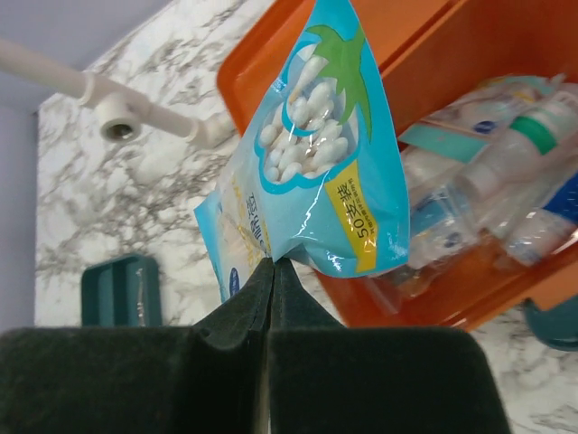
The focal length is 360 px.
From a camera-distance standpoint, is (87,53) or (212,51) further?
(87,53)

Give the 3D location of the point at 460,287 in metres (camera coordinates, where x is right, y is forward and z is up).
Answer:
(0.142, 0.297, -0.057)

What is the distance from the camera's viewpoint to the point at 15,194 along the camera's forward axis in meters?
0.732

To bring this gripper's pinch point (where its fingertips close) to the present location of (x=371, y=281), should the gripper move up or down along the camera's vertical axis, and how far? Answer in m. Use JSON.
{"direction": "down", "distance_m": 0.034}

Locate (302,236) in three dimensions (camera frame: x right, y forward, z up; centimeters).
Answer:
(0.4, 12.6, -0.6)

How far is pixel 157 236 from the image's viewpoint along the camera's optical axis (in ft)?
1.677

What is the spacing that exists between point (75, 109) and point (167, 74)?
10.35 inches

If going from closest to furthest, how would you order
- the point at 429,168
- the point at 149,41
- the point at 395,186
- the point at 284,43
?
1. the point at 395,186
2. the point at 429,168
3. the point at 284,43
4. the point at 149,41

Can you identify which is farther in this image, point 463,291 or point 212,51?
point 212,51

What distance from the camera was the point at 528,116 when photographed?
241 millimetres

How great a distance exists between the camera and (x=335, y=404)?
0.097 ft

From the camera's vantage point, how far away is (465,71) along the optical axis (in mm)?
269

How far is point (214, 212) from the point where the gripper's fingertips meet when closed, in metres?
0.078

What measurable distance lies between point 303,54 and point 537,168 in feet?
0.670

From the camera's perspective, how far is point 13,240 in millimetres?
709

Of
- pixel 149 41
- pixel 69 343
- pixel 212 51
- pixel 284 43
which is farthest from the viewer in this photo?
pixel 149 41

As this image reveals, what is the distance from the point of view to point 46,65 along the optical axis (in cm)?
28.4

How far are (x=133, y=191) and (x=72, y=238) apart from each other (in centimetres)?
17.9

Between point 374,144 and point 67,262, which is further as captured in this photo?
point 67,262

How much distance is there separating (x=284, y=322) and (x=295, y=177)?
0.062 meters

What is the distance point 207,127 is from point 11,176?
1.864 feet

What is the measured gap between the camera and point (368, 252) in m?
0.114

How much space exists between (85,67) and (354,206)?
76.5cm

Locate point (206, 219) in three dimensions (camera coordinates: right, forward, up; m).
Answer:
(-0.053, 0.223, 0.000)

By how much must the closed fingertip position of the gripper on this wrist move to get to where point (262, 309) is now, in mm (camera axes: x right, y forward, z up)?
(-1, -59, -3)

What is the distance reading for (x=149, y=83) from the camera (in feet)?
1.855

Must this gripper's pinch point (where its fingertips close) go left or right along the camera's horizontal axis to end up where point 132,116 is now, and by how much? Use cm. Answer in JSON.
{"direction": "left", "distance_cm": 14.3}
